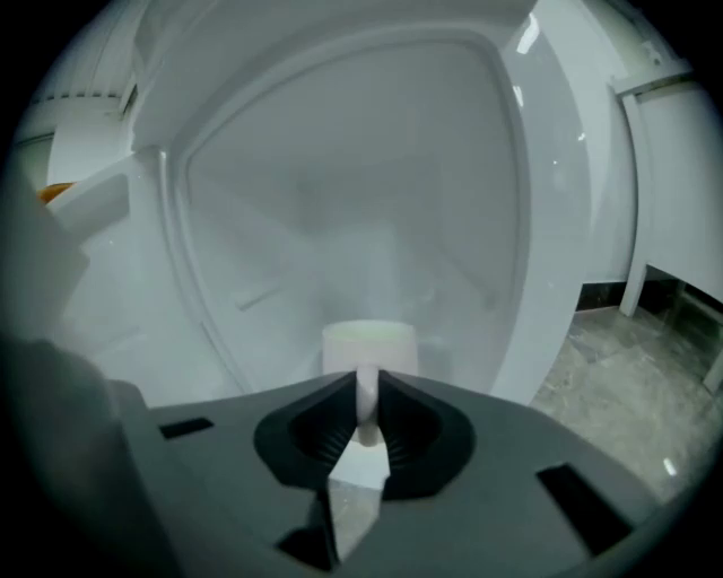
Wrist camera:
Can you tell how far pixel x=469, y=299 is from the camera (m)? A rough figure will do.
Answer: approximately 0.19 metres
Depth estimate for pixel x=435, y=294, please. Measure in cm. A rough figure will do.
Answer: approximately 19 centimetres
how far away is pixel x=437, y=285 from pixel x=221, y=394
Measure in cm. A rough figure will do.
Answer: approximately 29 centimetres
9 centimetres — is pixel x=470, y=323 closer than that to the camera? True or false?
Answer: false
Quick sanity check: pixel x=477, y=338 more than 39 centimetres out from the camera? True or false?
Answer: false
